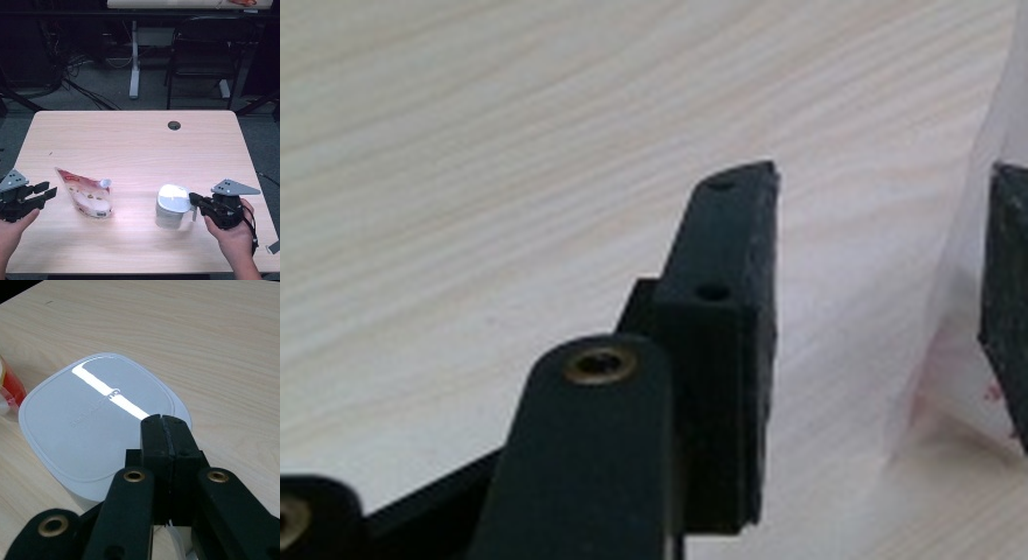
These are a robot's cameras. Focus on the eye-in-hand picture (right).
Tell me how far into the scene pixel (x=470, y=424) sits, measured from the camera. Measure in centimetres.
23.7 centimetres or so.

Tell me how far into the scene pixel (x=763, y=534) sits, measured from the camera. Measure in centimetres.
21.1 centimetres or so.

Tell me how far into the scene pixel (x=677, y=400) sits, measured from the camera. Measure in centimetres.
8.1 centimetres or so.

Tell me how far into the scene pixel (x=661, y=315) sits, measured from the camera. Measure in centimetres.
8.3 centimetres or so.

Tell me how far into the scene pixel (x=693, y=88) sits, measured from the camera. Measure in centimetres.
29.6 centimetres or so.

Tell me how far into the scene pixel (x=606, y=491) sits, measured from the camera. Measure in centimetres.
6.3 centimetres or so.

